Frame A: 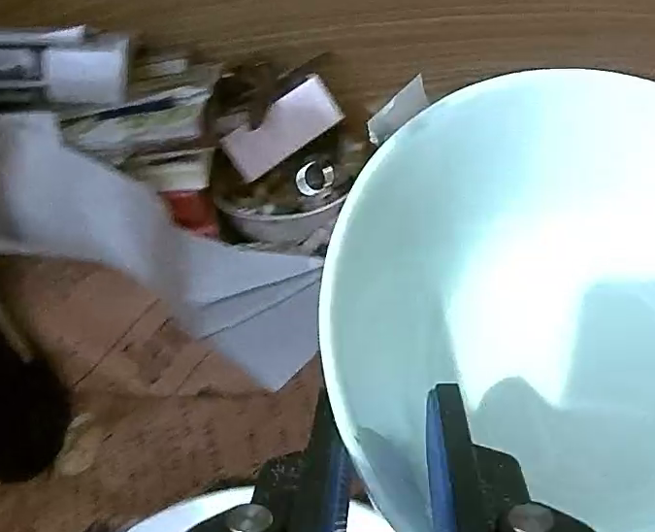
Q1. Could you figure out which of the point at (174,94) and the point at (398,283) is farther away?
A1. The point at (174,94) is farther.

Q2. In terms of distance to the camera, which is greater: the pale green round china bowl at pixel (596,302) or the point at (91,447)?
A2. The point at (91,447) is deeper.

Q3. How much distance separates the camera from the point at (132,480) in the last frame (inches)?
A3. 10.5 in from the camera.

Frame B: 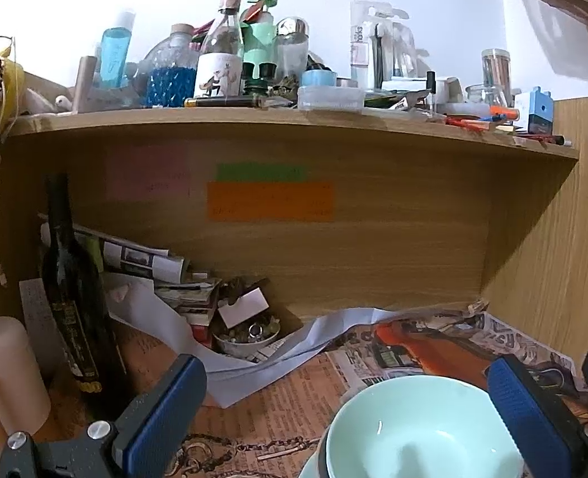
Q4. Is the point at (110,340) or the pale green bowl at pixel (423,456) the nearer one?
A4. The pale green bowl at pixel (423,456) is the nearer one.

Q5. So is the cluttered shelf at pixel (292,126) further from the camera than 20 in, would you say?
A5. No

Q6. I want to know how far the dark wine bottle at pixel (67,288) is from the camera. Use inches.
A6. The dark wine bottle at pixel (67,288) sits about 12.1 in away.

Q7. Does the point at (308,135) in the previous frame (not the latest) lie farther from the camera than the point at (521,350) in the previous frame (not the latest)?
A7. Yes

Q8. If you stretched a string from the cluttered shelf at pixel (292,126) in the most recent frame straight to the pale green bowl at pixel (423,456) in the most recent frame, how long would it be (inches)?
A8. Around 12.9 in, point to point.

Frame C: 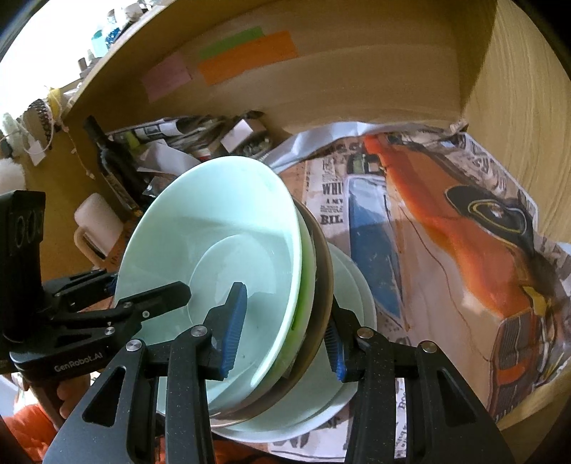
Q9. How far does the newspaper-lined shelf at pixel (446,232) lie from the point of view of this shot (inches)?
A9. It's roughly 7.5 in from the lens.

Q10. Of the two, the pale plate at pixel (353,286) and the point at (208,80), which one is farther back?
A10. the point at (208,80)

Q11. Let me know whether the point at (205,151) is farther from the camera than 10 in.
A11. Yes

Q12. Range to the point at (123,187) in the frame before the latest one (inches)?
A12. Its depth is about 20.1 in.

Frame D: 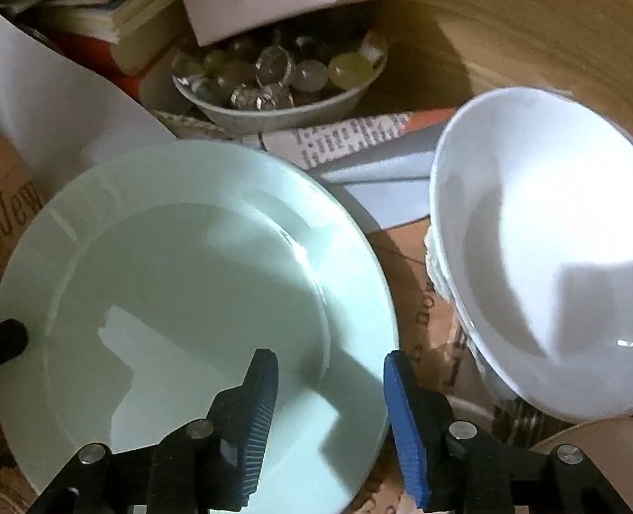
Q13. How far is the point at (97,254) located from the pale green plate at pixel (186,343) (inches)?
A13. Around 2.5 in, point to point.

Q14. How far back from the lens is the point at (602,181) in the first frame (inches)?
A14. Estimated at 6.2 in.

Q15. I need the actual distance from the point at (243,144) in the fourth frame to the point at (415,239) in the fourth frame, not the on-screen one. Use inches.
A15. 3.5 in

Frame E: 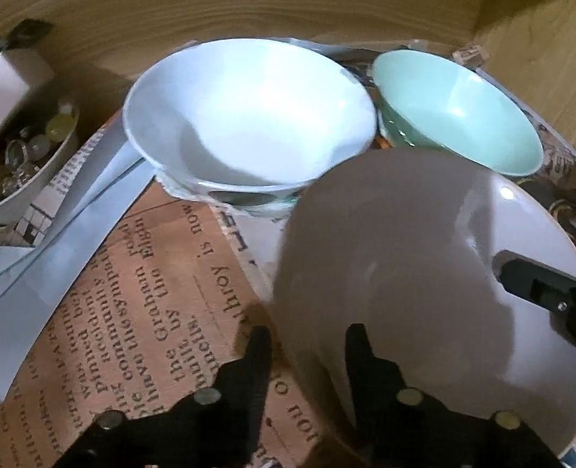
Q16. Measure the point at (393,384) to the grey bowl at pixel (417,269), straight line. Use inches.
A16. Around 3.8 in, point to point.

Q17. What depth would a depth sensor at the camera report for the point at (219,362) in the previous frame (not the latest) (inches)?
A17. It's 5.4 in away.

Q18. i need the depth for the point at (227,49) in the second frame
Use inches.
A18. 13.0 in or so.

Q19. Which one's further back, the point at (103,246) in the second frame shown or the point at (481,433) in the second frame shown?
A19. The more distant is the point at (103,246) in the second frame shown.

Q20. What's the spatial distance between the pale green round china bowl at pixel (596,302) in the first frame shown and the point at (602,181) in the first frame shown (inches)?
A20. 1.4 in

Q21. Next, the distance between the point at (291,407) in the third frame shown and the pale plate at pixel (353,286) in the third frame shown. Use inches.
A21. About 3.9 in.

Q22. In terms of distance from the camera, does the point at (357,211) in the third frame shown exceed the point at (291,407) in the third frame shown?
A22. Yes

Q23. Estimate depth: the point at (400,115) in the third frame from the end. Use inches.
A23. 13.4 in from the camera.

